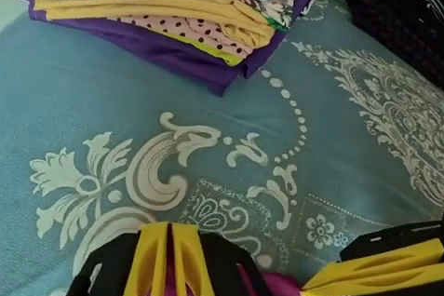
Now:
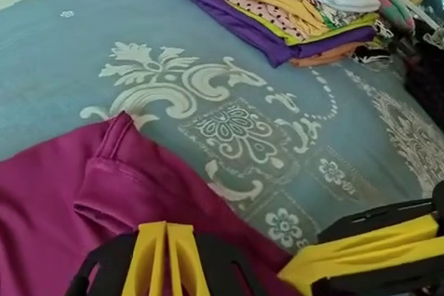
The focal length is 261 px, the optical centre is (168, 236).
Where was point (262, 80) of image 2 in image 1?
[214, 131]
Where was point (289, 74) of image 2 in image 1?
[238, 94]
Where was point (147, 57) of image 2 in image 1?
[75, 171]
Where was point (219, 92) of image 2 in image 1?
[175, 188]
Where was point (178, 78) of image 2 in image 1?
[123, 192]
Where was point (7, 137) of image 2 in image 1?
out of view
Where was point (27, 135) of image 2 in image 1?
out of view
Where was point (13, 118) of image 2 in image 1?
out of view
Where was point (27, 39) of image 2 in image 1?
out of view
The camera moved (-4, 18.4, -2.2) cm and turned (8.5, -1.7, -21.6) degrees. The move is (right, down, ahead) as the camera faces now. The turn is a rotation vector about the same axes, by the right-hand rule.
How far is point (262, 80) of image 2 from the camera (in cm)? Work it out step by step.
In image 1: (214, 131)
Lens distortion: too large to triangulate
Estimated depth ≈ 34.1 cm
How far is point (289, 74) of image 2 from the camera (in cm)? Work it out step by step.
In image 1: (238, 94)
Lens distortion: too large to triangulate
Estimated depth ≈ 37.0 cm
